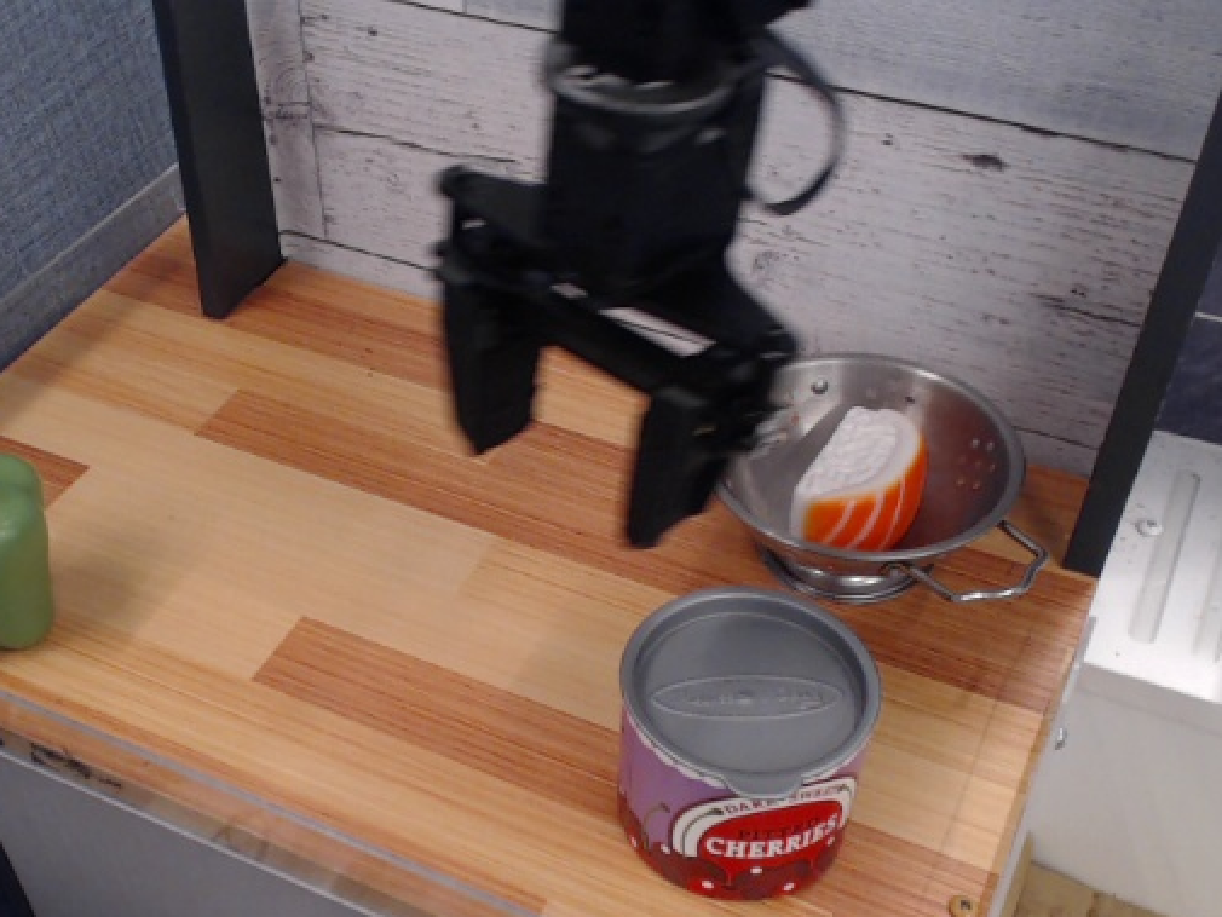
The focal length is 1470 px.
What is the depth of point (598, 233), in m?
0.324
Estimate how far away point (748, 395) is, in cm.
32.8
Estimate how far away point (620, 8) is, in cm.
29.3
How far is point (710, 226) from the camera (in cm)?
34.1
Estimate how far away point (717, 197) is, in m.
0.337
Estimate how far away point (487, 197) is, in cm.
35.6
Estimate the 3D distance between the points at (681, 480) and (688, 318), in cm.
3.9
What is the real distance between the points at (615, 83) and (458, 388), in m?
0.099
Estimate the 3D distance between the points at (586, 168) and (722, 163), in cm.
3.4
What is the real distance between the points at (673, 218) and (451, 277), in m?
0.060
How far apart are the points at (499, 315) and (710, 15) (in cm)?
9.5
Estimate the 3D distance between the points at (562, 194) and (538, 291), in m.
0.037
